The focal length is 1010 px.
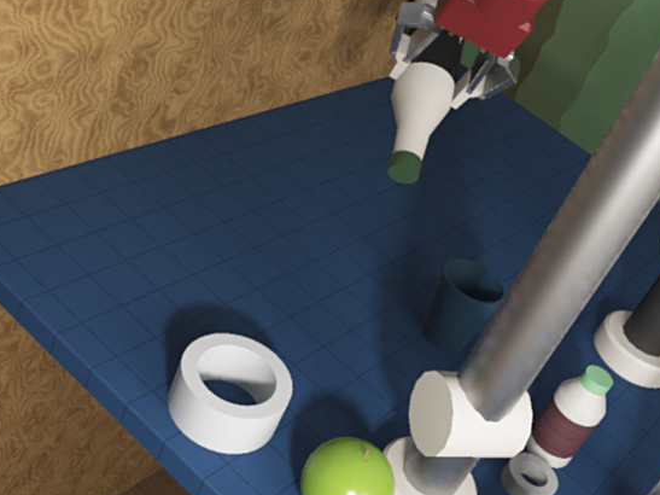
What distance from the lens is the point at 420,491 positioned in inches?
35.94

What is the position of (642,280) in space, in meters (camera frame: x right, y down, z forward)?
(0.449, 0.048, 1.438)

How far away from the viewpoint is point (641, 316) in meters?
1.220

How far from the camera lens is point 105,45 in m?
1.083

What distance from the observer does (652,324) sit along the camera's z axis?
1.208 metres

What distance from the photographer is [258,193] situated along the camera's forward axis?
1.260 meters

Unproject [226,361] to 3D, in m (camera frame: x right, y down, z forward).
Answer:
(-0.100, 0.110, 0.970)

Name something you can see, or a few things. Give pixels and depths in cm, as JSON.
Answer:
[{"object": "bottle", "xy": [570, 417], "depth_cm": 102.0}]

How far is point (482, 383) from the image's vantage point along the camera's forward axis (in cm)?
83.5

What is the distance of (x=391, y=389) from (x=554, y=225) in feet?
1.180

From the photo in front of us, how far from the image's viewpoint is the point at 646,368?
3.974 feet

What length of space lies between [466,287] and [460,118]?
1.767ft

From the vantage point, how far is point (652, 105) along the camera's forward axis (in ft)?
2.235
